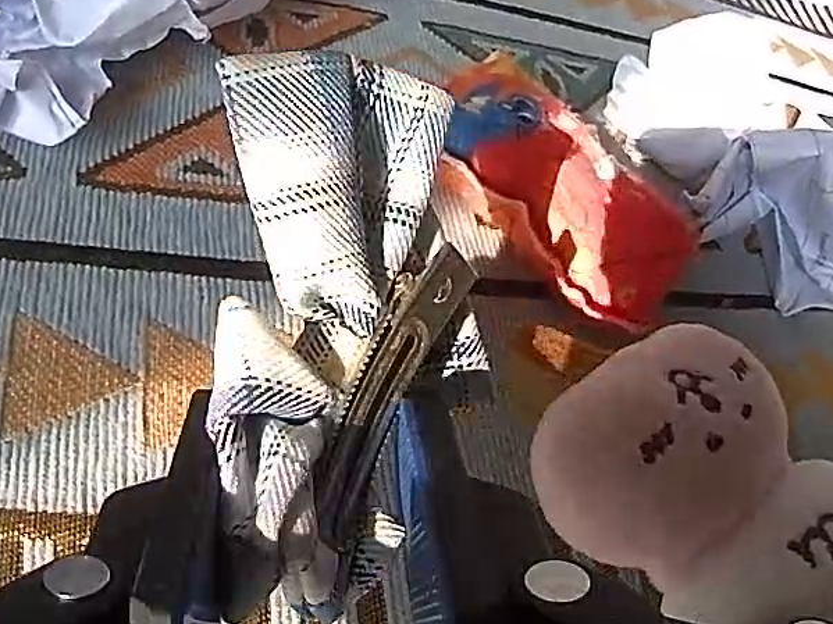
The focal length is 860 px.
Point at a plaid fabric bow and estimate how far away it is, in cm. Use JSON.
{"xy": [340, 143], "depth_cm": 11.8}
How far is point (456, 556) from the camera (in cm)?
8.2
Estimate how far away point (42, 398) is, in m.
0.149
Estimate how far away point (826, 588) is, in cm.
11.2
